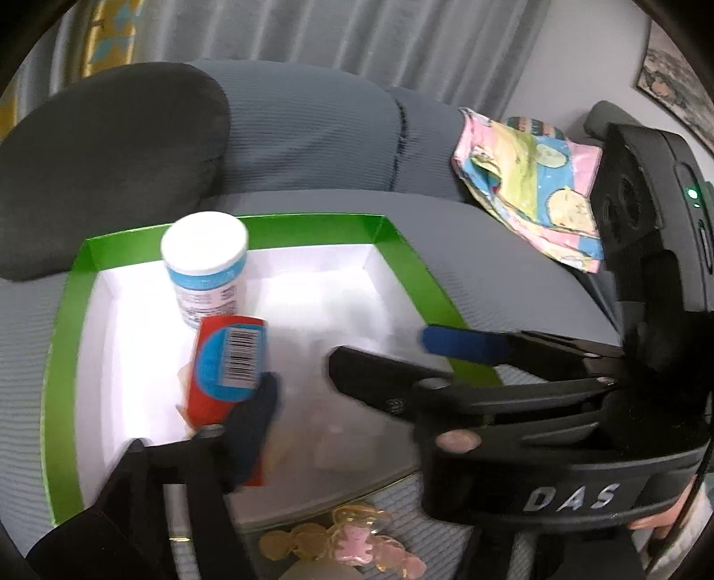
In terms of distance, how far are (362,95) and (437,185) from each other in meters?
0.253

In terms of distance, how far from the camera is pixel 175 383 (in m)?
0.164

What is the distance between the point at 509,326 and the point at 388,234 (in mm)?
201

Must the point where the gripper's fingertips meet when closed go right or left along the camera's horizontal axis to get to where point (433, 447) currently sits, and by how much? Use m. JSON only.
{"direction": "right", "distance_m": 0.017}

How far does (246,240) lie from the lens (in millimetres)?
145

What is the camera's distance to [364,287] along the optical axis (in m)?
0.277

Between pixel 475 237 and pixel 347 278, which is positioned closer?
pixel 347 278

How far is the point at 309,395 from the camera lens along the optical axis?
0.192 meters

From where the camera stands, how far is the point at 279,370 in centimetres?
19.8

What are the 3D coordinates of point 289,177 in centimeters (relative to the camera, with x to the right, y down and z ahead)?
(-11.0, -21.3, 42.0)

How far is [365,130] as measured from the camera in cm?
43.1

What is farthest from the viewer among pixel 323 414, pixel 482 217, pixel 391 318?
pixel 482 217

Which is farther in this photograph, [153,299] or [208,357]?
[153,299]

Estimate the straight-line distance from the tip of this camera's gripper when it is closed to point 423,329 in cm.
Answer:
5.8

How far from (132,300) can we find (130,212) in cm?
8.2

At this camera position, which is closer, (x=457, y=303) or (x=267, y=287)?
(x=267, y=287)

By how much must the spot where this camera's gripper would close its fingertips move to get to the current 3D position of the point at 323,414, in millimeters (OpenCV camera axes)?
(-22, 44, 55)

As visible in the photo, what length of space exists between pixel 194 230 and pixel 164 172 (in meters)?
0.125

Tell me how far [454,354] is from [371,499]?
0.365 feet

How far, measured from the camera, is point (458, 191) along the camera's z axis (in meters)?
0.567

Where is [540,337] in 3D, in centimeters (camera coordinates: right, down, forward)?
(9.8, 1.8, 12.1)

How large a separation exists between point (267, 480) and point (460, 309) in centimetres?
26.2

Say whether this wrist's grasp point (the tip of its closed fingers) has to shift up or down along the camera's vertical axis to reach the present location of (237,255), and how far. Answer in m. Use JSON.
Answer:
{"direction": "up", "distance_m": 0.061}

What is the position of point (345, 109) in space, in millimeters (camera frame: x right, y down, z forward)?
(-17, -344, 397)

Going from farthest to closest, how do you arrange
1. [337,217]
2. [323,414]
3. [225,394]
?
[337,217]
[323,414]
[225,394]

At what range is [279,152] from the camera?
1.261ft

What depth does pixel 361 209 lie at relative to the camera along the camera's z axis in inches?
15.79
